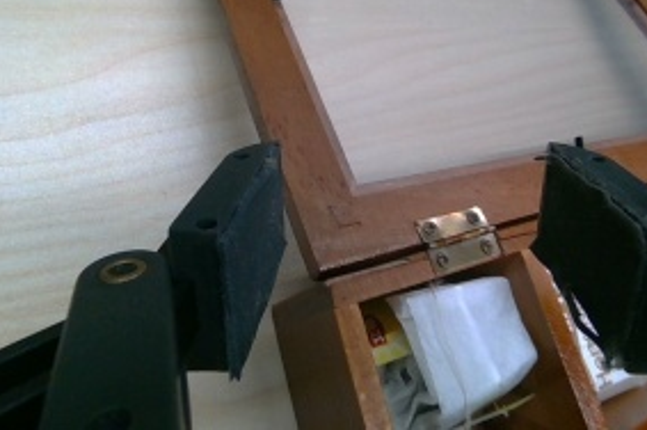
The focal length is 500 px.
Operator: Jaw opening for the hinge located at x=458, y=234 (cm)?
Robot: 1.6 cm
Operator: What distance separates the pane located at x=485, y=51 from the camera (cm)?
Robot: 25.6 cm
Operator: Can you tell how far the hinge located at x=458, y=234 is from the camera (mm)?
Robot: 141 mm
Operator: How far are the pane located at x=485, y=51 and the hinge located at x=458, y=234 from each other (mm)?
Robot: 142 mm
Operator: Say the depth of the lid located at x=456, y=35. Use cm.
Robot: 25.0 cm
